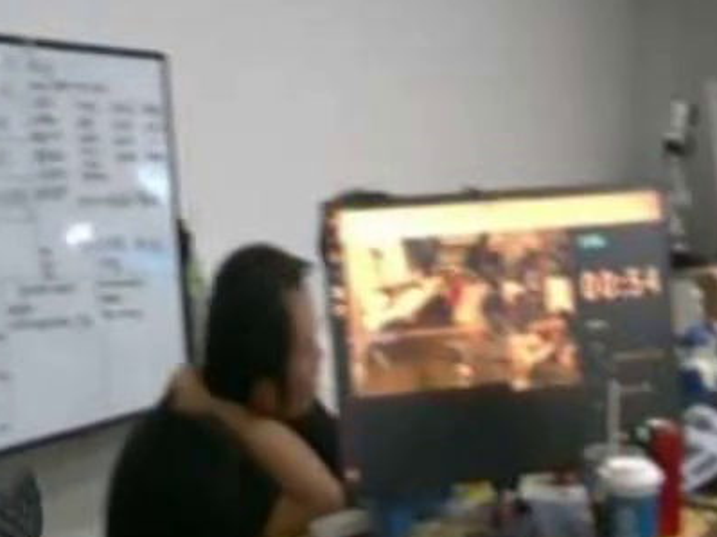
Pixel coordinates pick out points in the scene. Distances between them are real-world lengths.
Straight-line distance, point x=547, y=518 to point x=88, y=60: 1.80 m.
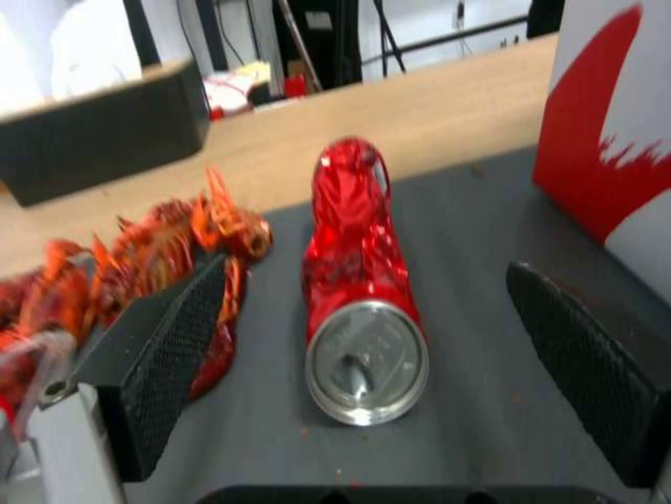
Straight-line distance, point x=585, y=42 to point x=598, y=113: 0.04 m.
